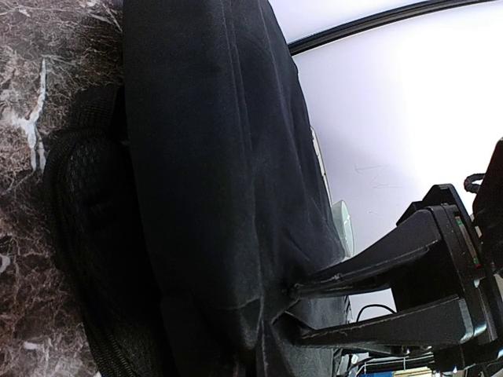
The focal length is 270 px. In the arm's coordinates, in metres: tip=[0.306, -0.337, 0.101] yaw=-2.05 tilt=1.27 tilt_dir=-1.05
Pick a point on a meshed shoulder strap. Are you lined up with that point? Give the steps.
Meshed shoulder strap: pixel (87, 236)
Spot straight below the gripper: (139, 325)
Error right in the picture ≈ -0.037 m
Error up in the picture ≈ 0.038 m
Picture right, in the arm's axes = (cos(yaw), sin(yaw)) = (cos(-2.05), sin(-2.05)) = (-0.461, -0.887)
Picture up, in the arm's axes = (-sin(yaw), cos(yaw)) = (0.887, -0.461)
Move = error right * picture right + error up * picture up = -0.037 * (-0.461, -0.887) + 0.038 * (0.887, -0.461) = (0.051, 0.015) m
Goal = tip + move = (0.306, -0.337) + (0.051, 0.015) = (0.357, -0.322) m
Distance to move = sqrt(0.051^2 + 0.015^2) = 0.053 m
Lined up (within 0.02 m)? 0.053 >= 0.02, so no
